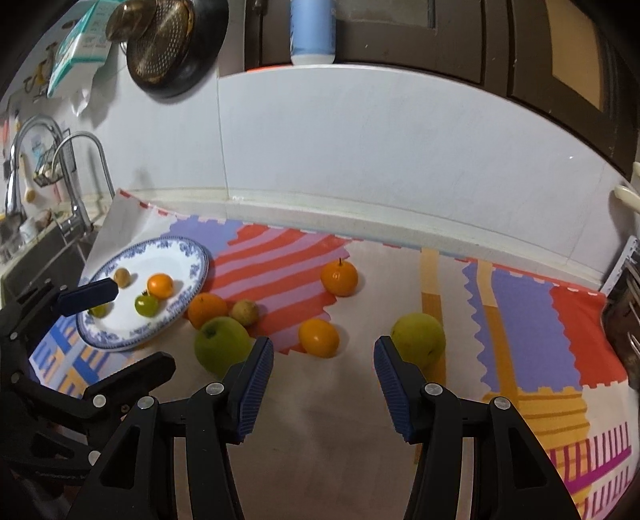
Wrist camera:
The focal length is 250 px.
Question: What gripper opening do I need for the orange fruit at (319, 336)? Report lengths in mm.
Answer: 37

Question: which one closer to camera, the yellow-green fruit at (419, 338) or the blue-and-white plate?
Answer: yellow-green fruit

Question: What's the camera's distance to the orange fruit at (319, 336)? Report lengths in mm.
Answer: 202

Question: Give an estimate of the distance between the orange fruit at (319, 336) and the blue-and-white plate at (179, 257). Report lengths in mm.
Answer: 245

